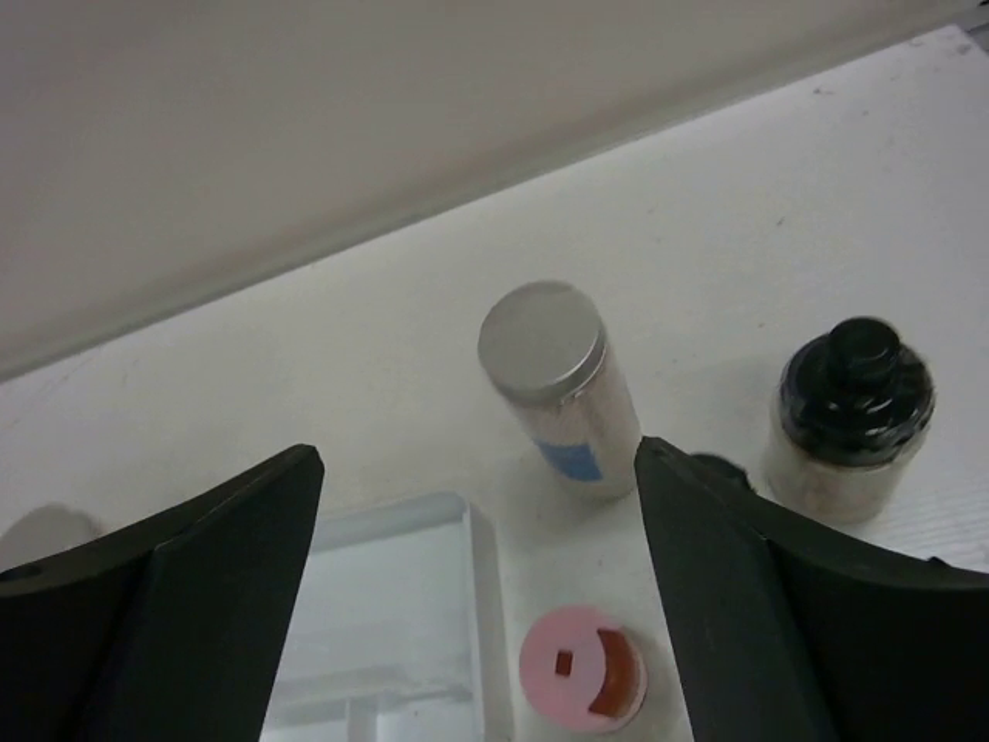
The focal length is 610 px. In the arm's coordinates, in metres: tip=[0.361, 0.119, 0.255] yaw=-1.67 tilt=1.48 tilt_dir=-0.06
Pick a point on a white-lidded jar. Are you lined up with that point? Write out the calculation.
White-lidded jar: at (544, 351)
Where the gripper would land, going straight down: (646, 639)
Offset right in the image ≈ -0.005 m
Offset up in the image ≈ 0.092 m
Image right, in the arm's axes = (cos(yaw), sin(yaw)) = (cos(-1.67), sin(-1.67)) = (-0.099, -0.995)
Image up, in the arm's axes = (-sin(yaw), cos(yaw)) = (0.995, -0.099)
Move = offset right · image right + offset up · image up = -0.005 · (-0.099, -0.995) + 0.092 · (0.995, -0.099) = (0.092, -0.004) m
Target = tip + move = (0.361, 0.119) + (0.092, -0.004) = (0.453, 0.115) m
Distance to move = √(0.092² + (-0.004)²) = 0.092 m
Lined up (within 0.02 m)? 0.092 ≥ 0.02, so no
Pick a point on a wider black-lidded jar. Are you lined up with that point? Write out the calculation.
Wider black-lidded jar: at (853, 408)
Where the gripper would land, going straight down: (646, 639)
Offset right in the image ≈ 0.112 m
Offset up in the image ≈ 0.058 m
Image right, in the arm's axes = (cos(yaw), sin(yaw)) = (cos(-1.67), sin(-1.67)) = (-0.099, -0.995)
Image up, in the arm's axes = (-sin(yaw), cos(yaw)) = (0.995, -0.099)
Move = offset right · image right + offset up · image up = 0.112 · (-0.099, -0.995) + 0.058 · (0.995, -0.099) = (0.047, -0.117) m
Target = tip + move = (0.361, 0.119) + (0.047, -0.117) = (0.408, 0.002) m
Distance to move = √(0.047² + (-0.117)²) = 0.126 m
Lined up (within 0.02 m)? 0.126 ≥ 0.02, so no
